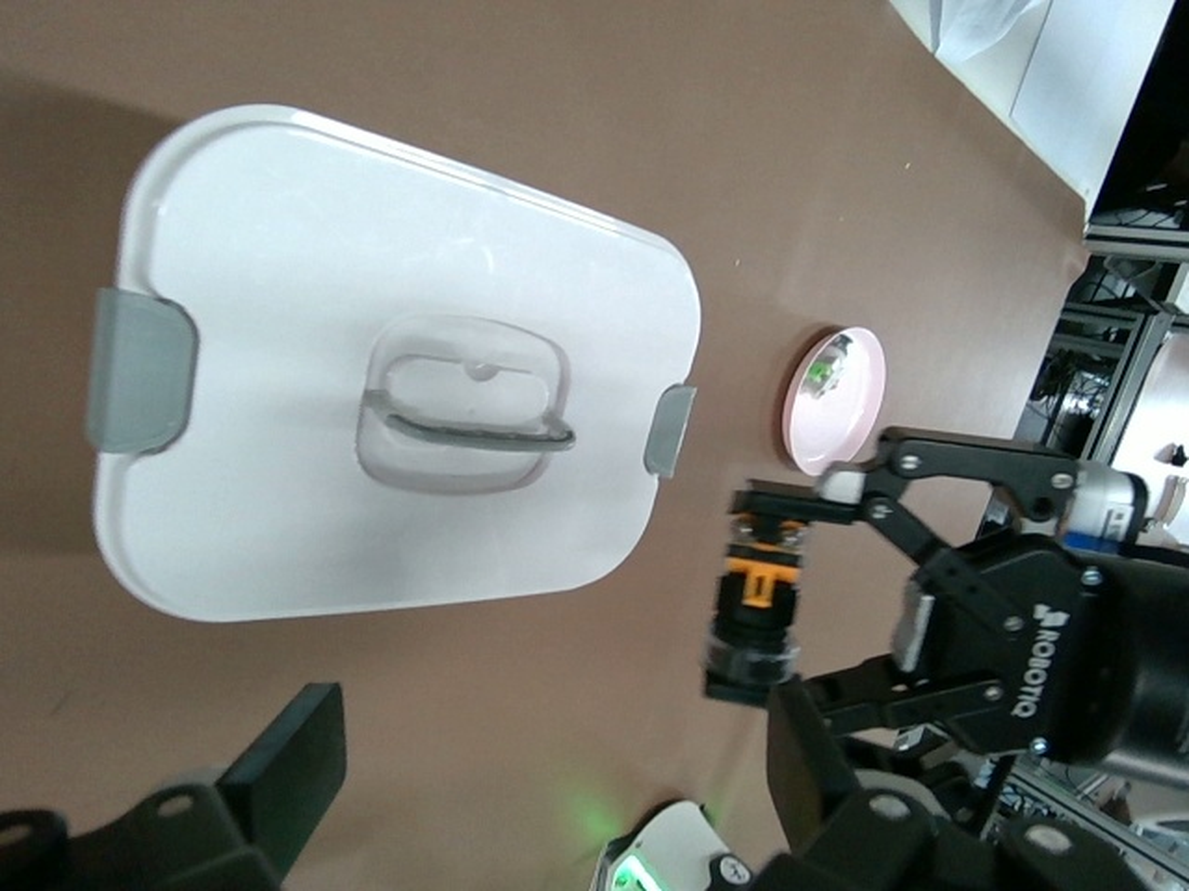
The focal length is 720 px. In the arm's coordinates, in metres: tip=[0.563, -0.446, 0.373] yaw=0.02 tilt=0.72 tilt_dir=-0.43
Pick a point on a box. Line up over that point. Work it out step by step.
Box: at (279, 502)
Going straight down, the gripper lands at: (270, 452)
Gap right in the picture: about 0.000 m
Gap up in the picture: about -0.025 m
Picture right, in the arm's axes = (cos(yaw), sin(yaw)) = (cos(0.02), sin(0.02)) = (1.000, 0.020)
Picture up, in the arm's axes = (-sin(yaw), cos(yaw)) = (-0.020, 1.000)
Move = gap right * picture right + gap up * picture up = 0.000 * (1.000, 0.020) + (-0.025) * (-0.020, 1.000) = (0.001, -0.025) m
New position = tip + move = (0.563, -0.446) + (0.001, -0.025) = (0.564, -0.471) m
Length of the move = sqrt(0.001^2 + (-0.025)^2) = 0.025 m
Lined up to begin with (within 0.02 m)? 0.025 >= 0.02, so no
